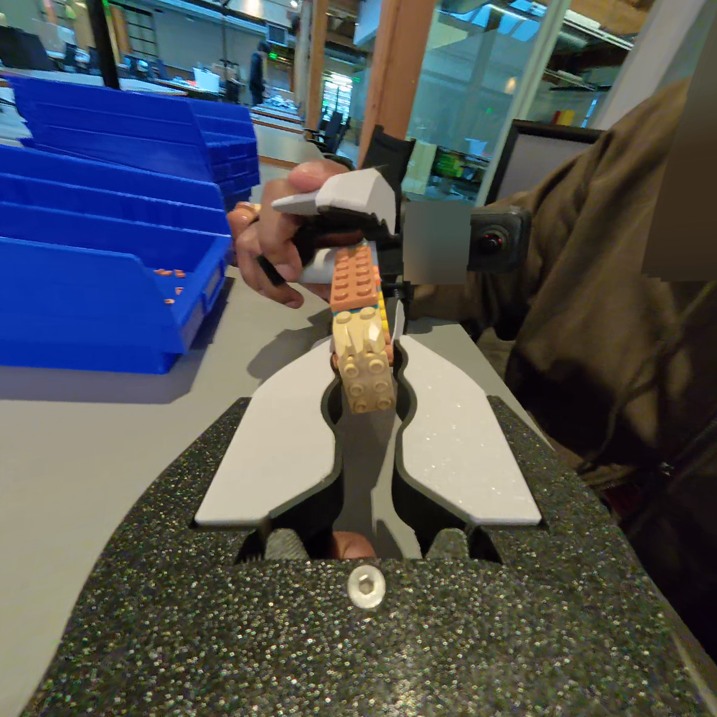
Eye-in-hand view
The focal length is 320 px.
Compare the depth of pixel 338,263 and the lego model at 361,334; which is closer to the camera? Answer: The lego model at 361,334
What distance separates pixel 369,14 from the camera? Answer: 501.8 cm
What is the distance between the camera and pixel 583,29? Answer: 366.7 cm
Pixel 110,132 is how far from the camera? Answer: 52.0 cm
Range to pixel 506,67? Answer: 348.6 cm
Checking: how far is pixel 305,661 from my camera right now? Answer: 4.2 cm
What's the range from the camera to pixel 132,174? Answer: 34.1 cm
